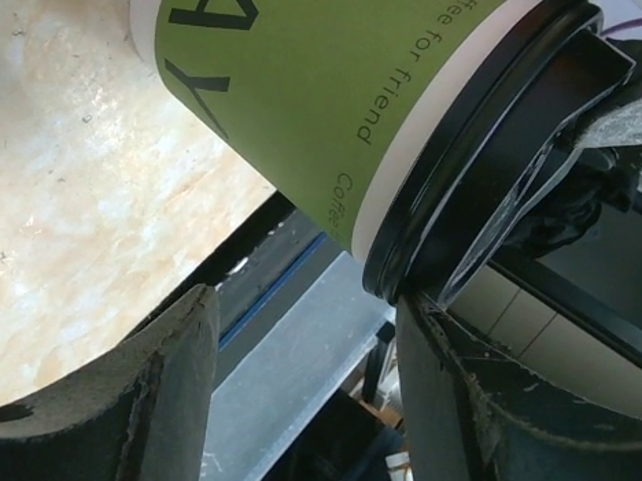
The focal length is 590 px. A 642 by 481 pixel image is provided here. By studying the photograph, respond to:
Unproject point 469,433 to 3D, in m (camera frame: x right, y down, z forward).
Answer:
(0.018, 0.024, 0.075)

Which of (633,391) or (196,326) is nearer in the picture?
(196,326)

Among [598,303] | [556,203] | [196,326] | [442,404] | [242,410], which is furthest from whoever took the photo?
[598,303]

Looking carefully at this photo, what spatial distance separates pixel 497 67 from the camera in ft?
0.387

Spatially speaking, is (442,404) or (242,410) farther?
(242,410)

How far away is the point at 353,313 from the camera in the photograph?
65.5 cm

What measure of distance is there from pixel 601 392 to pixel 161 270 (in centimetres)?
481.3

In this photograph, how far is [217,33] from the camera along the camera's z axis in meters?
0.148

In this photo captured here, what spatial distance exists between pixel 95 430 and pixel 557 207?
36.13 inches

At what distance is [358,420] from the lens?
1095 mm

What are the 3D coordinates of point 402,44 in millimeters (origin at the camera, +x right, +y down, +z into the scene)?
(17, -42, 126)

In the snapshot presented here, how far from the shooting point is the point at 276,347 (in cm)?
49.3

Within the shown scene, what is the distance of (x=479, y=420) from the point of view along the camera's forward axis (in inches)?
2.85

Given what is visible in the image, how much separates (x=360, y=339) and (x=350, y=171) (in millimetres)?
662

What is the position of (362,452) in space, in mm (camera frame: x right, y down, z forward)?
(74, 383, 1085)

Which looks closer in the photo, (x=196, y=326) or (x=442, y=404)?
(x=442, y=404)

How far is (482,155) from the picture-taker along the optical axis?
0.120 metres

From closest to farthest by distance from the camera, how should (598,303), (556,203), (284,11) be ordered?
(284,11) < (556,203) < (598,303)

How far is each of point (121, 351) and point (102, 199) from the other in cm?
12.8

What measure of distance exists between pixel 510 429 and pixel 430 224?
0.066 m

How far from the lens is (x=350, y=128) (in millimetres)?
130

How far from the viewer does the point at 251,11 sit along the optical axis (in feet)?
0.469
